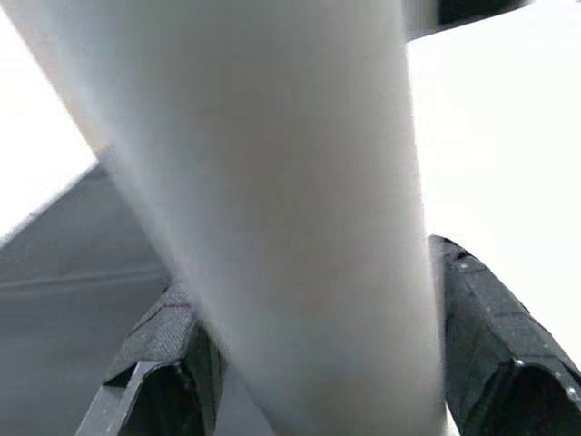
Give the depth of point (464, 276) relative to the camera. 7.1cm
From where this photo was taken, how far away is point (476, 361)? 6.5cm
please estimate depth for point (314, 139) 4.1cm
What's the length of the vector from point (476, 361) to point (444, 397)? 1.1cm
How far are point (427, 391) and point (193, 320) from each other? 4.2cm
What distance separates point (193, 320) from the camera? 6.5cm
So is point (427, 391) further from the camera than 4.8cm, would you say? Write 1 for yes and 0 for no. 1
